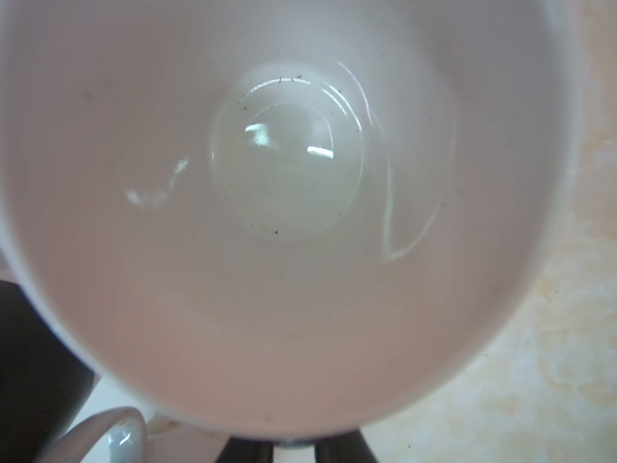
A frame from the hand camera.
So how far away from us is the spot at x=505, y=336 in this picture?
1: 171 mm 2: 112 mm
1
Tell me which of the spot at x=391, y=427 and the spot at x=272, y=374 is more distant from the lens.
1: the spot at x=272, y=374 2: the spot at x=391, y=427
2
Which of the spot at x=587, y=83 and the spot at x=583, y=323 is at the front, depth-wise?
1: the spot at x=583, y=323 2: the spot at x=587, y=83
2
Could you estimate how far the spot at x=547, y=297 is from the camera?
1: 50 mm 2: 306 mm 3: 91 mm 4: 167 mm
4
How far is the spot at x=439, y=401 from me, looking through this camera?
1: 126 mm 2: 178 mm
2
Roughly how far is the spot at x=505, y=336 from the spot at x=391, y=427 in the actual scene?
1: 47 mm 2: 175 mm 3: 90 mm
3
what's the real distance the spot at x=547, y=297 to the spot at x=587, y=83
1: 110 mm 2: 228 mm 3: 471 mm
1
